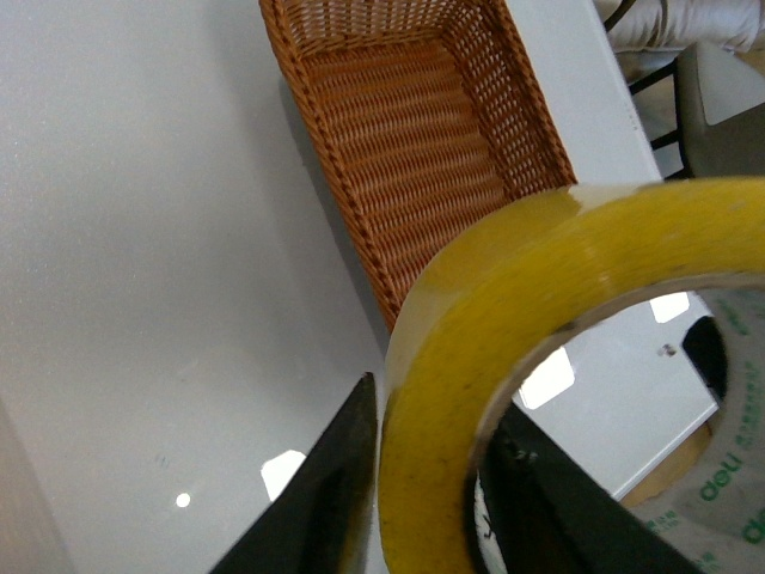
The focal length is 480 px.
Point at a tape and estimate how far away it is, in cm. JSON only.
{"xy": [554, 263], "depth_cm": 6.9}
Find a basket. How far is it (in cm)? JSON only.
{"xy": [418, 96], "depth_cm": 42.5}
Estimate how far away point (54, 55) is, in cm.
32.5
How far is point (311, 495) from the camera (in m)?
0.066
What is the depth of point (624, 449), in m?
0.485
